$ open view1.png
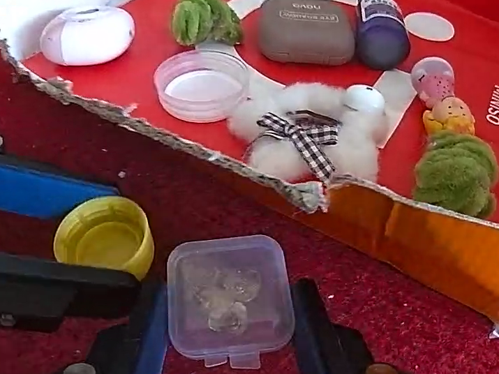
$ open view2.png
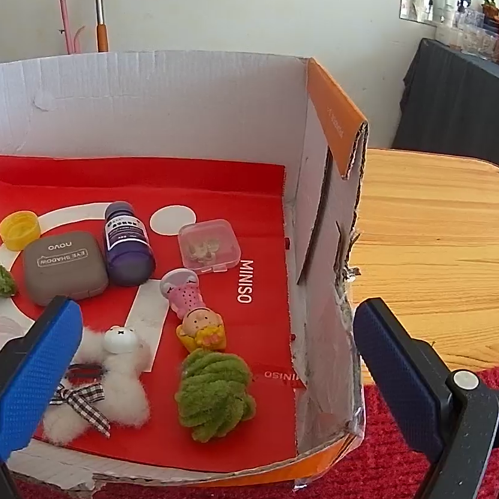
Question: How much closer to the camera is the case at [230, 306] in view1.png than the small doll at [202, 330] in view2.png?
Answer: 5 centimetres

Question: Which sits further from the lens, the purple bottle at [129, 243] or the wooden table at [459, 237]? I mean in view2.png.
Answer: the wooden table

